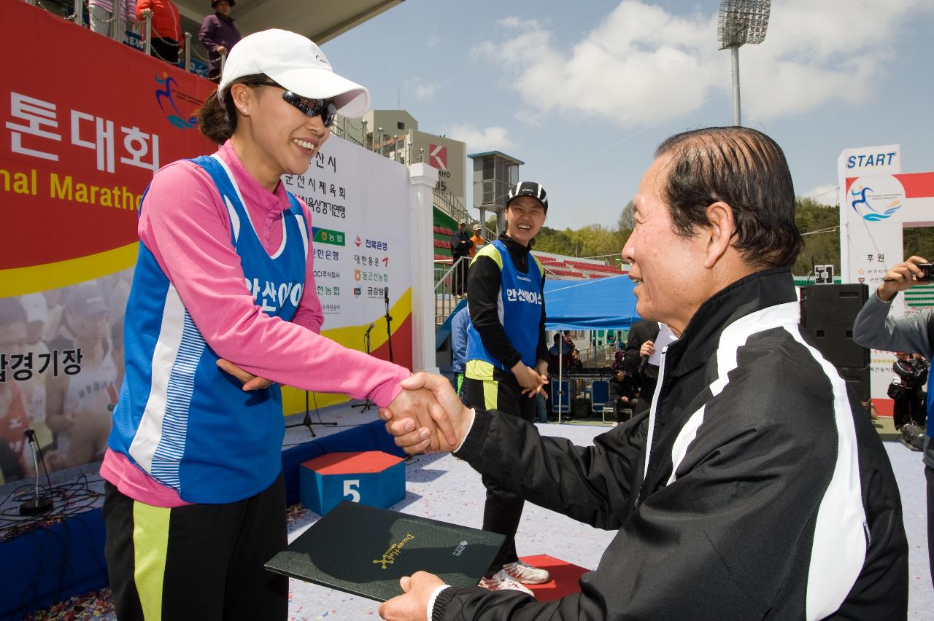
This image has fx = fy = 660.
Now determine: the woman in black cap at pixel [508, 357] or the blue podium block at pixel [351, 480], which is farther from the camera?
The blue podium block
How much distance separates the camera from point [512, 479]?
3.9 feet
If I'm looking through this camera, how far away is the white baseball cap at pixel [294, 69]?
4.0 feet
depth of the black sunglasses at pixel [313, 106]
4.1 feet
